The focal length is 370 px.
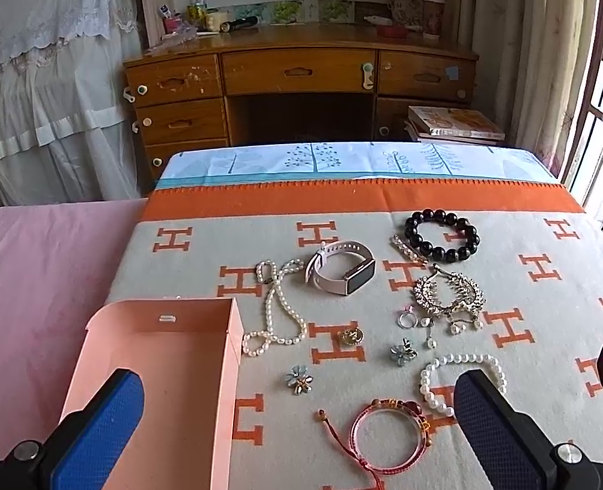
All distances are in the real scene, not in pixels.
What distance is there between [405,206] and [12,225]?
2.840 ft

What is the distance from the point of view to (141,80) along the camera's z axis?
3.562 ft

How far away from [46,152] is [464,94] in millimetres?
1523

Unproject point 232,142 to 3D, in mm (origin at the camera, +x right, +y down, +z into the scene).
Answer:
(-248, -374, 1287)

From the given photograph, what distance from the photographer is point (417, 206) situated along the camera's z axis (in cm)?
46.4

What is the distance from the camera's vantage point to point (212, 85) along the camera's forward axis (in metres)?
1.118

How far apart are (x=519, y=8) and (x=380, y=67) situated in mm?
491

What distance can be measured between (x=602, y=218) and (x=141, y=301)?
1103 millimetres

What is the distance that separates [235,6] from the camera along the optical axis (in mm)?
1364

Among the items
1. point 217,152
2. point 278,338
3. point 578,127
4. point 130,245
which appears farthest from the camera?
point 578,127

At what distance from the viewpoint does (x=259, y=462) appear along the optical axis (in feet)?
0.778

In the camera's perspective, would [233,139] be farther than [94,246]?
Yes

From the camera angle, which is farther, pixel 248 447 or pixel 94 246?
pixel 94 246

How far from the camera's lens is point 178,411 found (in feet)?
0.868

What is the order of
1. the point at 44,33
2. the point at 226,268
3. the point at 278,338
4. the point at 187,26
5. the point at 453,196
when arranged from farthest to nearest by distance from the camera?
the point at 187,26, the point at 44,33, the point at 453,196, the point at 226,268, the point at 278,338

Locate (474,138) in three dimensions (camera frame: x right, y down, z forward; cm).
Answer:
(47.5, -29.8, 90.9)

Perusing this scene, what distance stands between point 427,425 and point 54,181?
1.500m

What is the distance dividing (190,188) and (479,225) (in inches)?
15.67

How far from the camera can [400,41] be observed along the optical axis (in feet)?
3.515

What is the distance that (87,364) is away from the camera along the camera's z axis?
0.261 m

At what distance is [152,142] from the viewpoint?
49.46 inches

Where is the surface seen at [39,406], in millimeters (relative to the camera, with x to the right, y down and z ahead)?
(-362, 217, 380)

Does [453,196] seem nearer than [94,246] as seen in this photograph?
Yes
